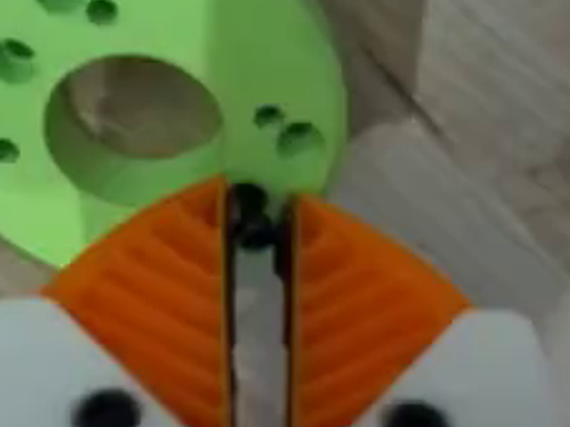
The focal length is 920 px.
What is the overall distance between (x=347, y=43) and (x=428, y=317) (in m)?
0.07

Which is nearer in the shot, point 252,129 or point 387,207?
point 252,129

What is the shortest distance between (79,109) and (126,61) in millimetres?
14

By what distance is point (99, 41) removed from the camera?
196 mm

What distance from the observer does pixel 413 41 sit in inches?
7.85

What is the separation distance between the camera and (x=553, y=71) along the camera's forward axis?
20.5cm

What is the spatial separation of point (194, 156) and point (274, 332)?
2.40 inches

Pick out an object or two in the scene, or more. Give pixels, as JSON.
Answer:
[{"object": "small dark screw", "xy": [249, 212]}, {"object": "green ring", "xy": [134, 116]}]

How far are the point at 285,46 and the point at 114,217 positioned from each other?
5.2 cm

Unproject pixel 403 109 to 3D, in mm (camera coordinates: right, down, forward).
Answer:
(27, -24, 210)

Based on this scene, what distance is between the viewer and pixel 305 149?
0.622 ft

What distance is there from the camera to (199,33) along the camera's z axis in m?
0.18

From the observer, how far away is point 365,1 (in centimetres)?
19.3

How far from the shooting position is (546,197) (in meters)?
0.23

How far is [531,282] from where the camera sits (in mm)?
242

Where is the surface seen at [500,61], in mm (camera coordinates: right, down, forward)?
(47, -33, 203)

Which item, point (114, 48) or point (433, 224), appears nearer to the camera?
point (114, 48)

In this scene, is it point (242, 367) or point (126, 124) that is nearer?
point (126, 124)
